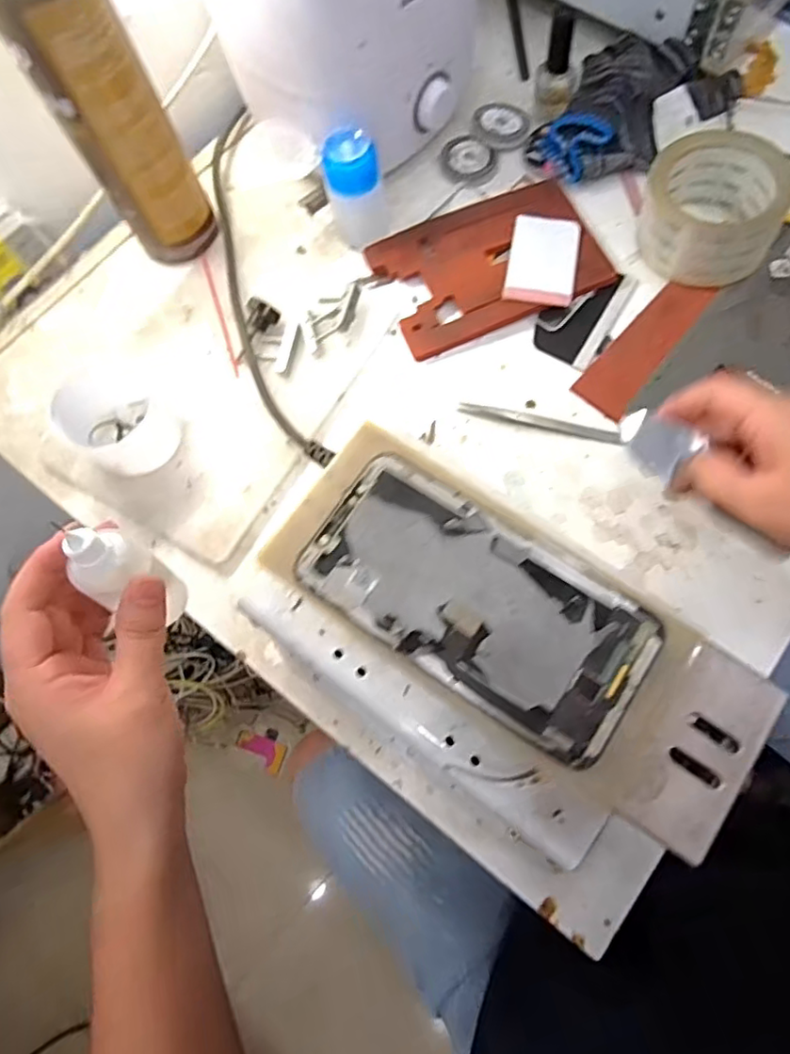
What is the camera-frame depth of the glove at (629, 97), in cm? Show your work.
Edge pixels: (532, 167), (692, 50)
Physical span across the line of sight ~ 16.1 cm
Span in the image = sqrt((692 - 532)**2 + (167 - 50)**2) = 198 px
Focal length ~ 600 px
Distance from the camera = focal length * physical span / span in the image = 600 * 16.1 / 198 = 48.8 cm
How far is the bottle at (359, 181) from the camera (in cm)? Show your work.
Edge pixels: (342, 128), (366, 247)
Physical span across the line of sight ~ 9.0 cm
Span in the image = sqrt((366 - 342)**2 + (247 - 128)**2) = 121 px
Distance from the camera = focal length * physical span / span in the image = 600 * 9.0 / 121 = 44.6 cm
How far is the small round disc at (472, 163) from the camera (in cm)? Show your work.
Edge pixels: (439, 159), (498, 159)
Physical span across the line of sight ~ 5.0 cm
Span in the image = 498 - 439 = 59 px
Distance from the camera = focal length * physical span / span in the image = 600 * 5.0 / 59 = 50.8 cm
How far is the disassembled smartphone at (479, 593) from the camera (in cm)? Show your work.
Edge pixels: (330, 513), (628, 702)
Physical span across the line of sight ~ 14.1 cm
Span in the image = sqrt((628 - 330)**2 + (702 - 513)**2) = 353 px
Distance from the camera = focal length * physical span / span in the image = 600 * 14.1 / 353 = 24.0 cm
